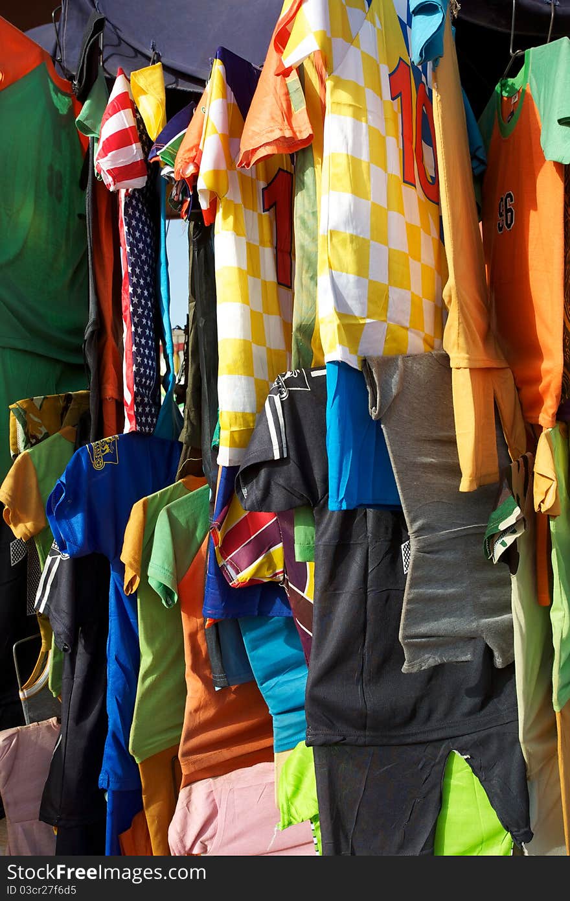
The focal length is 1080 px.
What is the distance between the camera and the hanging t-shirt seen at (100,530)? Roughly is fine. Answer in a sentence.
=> The hanging t-shirt seen at (100,530) has a depth from the camera of 186 centimetres.
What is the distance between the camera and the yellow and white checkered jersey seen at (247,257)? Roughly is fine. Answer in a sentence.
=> The yellow and white checkered jersey seen at (247,257) has a depth from the camera of 170 centimetres.
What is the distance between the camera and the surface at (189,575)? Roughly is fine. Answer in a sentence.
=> The surface at (189,575) has a depth from the camera of 184 centimetres.
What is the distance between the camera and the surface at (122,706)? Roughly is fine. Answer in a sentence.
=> The surface at (122,706) has a depth from the camera of 187 centimetres.
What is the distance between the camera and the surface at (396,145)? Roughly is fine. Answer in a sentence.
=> The surface at (396,145) has a depth from the camera of 156 centimetres.
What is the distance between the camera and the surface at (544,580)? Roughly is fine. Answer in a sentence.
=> The surface at (544,580) has a depth from the camera of 155 centimetres.
